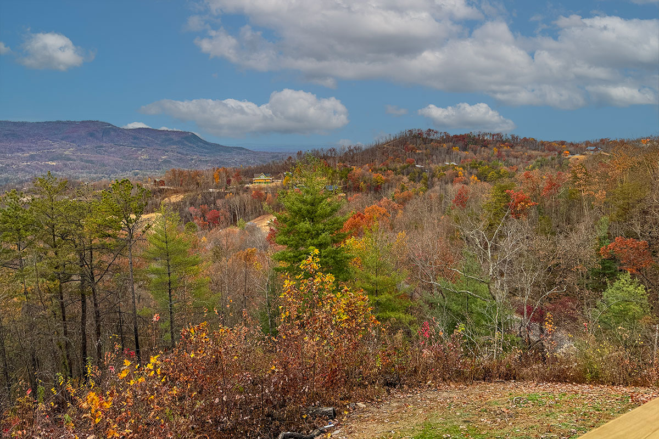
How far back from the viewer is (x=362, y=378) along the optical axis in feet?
22.5

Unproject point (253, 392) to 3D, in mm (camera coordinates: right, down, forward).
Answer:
(-1072, 2460, 5562)

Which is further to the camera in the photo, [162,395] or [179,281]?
[179,281]

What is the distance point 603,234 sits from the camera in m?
31.1

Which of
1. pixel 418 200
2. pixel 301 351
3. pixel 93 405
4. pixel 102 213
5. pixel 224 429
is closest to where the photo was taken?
pixel 93 405

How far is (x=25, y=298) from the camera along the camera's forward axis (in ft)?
63.2

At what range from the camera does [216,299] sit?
27.2 m

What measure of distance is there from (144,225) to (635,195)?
35.5 meters

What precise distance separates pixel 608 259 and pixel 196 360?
3487 cm

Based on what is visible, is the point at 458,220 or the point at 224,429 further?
the point at 458,220

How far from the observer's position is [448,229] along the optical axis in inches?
1752

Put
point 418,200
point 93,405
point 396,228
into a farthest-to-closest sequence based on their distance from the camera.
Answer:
point 418,200 > point 396,228 > point 93,405

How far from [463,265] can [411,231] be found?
2797cm

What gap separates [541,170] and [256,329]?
8470cm

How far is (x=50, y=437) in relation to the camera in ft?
15.6

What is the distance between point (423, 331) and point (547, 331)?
3.18 meters

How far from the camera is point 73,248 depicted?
16.4m

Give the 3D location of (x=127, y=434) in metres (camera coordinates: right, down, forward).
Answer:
(-2.15, 2.28, 4.16)

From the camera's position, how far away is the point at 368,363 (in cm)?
691

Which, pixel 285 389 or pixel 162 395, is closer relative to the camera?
pixel 162 395

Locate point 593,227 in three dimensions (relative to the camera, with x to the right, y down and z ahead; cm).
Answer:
(2341, 71, 3475)

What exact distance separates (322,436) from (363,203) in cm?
6402

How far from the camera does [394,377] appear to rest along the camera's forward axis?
7.16 m
